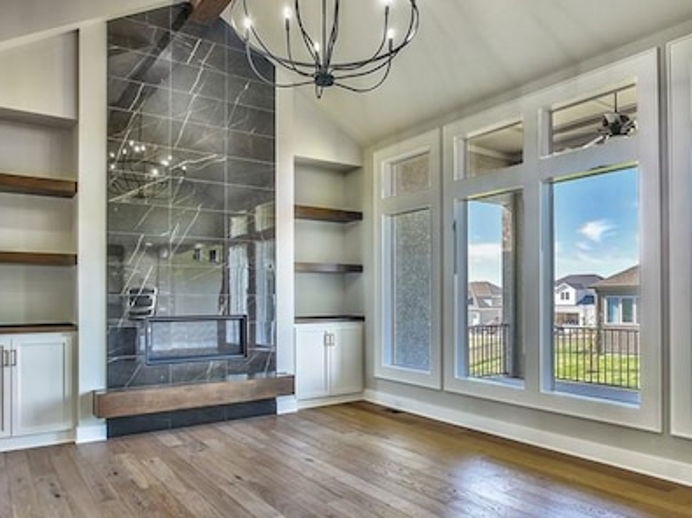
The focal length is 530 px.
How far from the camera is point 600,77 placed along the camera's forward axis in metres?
4.04

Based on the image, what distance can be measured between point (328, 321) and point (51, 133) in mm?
3299

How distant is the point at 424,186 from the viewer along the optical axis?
5.64 m

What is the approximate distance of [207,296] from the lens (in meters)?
5.16

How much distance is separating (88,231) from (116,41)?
68.4 inches

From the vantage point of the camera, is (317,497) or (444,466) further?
(444,466)

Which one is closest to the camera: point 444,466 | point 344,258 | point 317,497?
point 317,497

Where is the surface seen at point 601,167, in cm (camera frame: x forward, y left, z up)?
(401, -190, 67)

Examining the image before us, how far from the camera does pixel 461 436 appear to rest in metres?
4.54

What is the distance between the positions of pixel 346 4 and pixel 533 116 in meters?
1.89

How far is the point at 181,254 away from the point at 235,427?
171cm

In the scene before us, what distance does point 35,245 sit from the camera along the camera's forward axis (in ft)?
15.9

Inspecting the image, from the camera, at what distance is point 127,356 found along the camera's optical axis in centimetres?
469

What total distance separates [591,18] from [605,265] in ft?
5.79

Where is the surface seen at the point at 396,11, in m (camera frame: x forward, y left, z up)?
(4.58, -0.42, 2.06)

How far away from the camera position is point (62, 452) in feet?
13.6

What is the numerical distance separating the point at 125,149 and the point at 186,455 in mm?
2741

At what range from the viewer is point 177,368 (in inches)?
193

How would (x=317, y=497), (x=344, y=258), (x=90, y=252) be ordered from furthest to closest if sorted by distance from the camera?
(x=344, y=258) > (x=90, y=252) > (x=317, y=497)

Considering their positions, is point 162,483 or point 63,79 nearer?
point 162,483

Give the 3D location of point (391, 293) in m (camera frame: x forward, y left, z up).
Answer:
(6.03, -0.52, -0.40)

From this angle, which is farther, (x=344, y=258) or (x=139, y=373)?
(x=344, y=258)

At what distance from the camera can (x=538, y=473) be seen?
357cm
